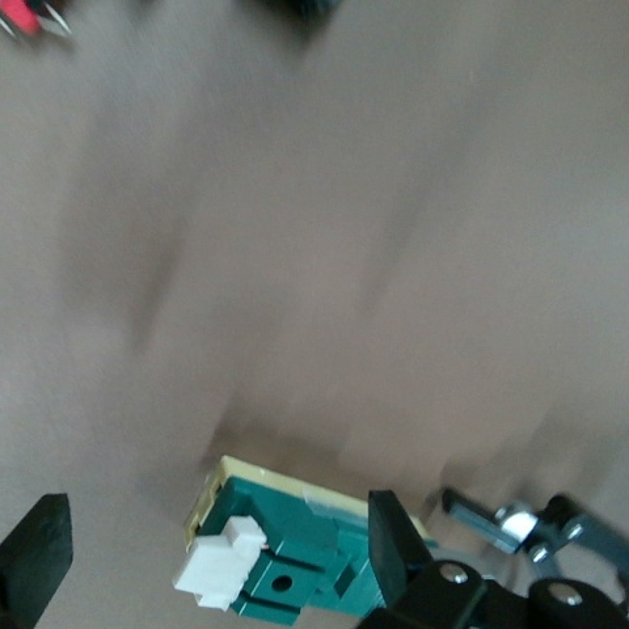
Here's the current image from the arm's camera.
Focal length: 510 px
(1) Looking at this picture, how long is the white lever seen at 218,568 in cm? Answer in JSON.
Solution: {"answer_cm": 3.8}
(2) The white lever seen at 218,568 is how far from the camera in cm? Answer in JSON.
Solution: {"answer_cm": 19.0}
